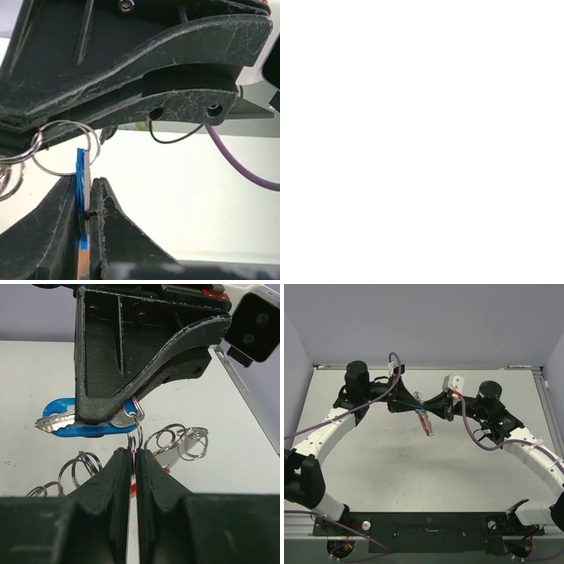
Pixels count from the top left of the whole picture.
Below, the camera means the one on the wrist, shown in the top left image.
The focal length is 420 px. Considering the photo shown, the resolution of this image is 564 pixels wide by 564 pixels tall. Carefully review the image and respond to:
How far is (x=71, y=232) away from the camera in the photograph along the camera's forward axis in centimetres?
10.6

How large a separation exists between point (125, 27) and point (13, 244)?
11.0cm

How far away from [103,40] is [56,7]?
25 millimetres

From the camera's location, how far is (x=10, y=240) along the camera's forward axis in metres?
0.084

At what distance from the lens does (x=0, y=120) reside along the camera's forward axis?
0.125 m

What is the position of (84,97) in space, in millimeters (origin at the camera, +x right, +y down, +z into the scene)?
(-19, -14, 142)

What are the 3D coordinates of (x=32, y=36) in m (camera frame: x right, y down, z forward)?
(-0.039, -0.037, 0.147)

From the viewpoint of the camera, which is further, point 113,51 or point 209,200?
point 209,200

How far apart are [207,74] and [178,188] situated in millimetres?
2930

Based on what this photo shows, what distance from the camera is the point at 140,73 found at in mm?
156

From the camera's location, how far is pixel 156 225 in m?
2.966

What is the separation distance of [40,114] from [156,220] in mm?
2909

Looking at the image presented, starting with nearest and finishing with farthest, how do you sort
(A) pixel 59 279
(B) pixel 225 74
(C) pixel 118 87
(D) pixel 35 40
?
(A) pixel 59 279 → (D) pixel 35 40 → (C) pixel 118 87 → (B) pixel 225 74

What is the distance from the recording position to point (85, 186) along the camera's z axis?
0.130 m

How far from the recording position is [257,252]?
2935 millimetres

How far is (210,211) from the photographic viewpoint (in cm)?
303.7

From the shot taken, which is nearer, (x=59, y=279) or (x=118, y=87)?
(x=59, y=279)

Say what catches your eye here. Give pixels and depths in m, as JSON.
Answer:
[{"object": "blue-headed key", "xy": [83, 190], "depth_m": 0.128}]
